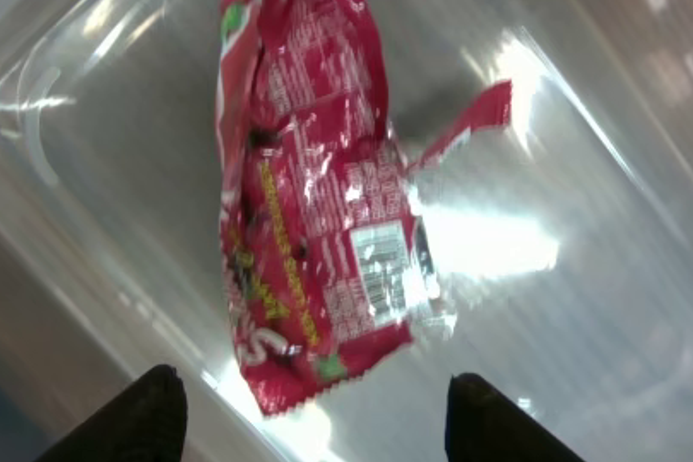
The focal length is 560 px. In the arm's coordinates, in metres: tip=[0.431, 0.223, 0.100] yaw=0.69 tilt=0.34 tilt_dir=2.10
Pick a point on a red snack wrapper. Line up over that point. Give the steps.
Red snack wrapper: at (325, 257)
Going straight down, the gripper lands at: (300, 280)
Error right in the image ~ 0.008 m
Error up in the image ~ 0.006 m
Image right, in the arm's axes = (cos(yaw), sin(yaw)) = (cos(0.69), sin(0.69)) = (0.771, 0.637)
Image up, in the arm's axes = (-sin(yaw), cos(yaw)) = (-0.637, 0.771)
Move = error right * image right + error up * image up = 0.008 * (0.771, 0.637) + 0.006 * (-0.637, 0.771) = (0.002, 0.010) m
Goal = tip + move = (0.431, 0.223) + (0.002, 0.010) = (0.433, 0.233) m
Distance to move = sqrt(0.002**2 + 0.010**2) = 0.010 m
Lined up to begin with (within 0.02 m)? 0.010 < 0.02, so yes
